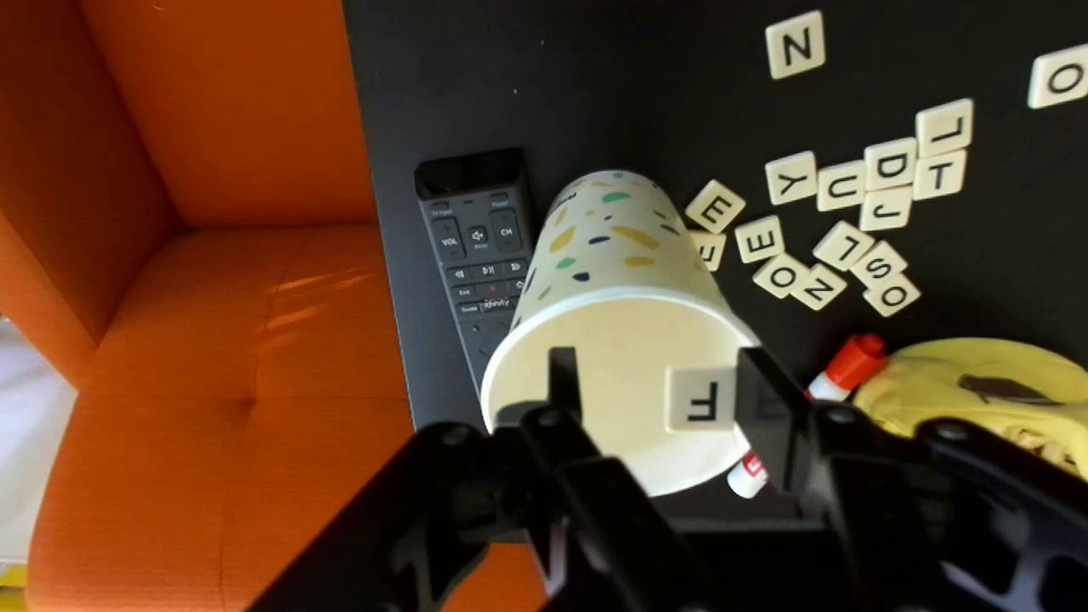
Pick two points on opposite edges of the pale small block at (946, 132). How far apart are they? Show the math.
True span ≈ 2.0 cm
Edge pixels: (939, 105), (951, 151)
Apparent span = √((951 − 939)² + (151 − 105)²) = 48 px
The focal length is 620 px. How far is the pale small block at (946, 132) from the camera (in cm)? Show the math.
Distance from the camera = focal length × true span ÷ apparent span = 620 × 2.0 ÷ 48 = 25.8 cm
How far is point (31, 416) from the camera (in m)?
0.819
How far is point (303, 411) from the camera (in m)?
0.634
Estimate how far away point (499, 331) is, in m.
0.288
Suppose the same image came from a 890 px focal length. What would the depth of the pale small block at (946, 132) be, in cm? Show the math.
Distance from the camera = focal length × true span ÷ apparent span = 890 × 2.0 ÷ 48 = 37.1 cm
